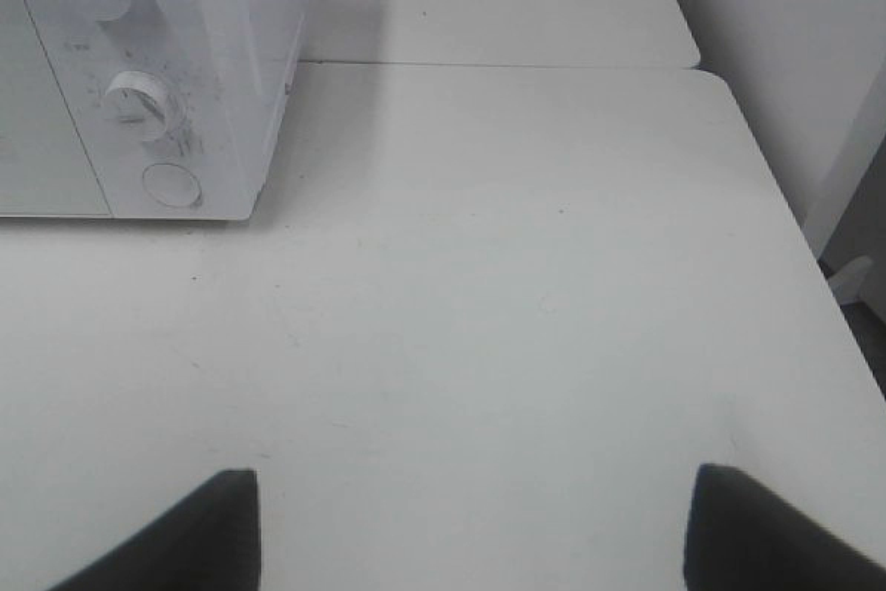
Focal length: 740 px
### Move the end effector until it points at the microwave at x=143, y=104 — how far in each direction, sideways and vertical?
Left: 7.1 inches, then up: 1.5 inches.

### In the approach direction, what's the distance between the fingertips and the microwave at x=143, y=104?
13.6 inches.

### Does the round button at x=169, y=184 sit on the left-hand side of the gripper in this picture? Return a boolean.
True

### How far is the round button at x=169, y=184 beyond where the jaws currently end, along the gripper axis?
15.4 inches.

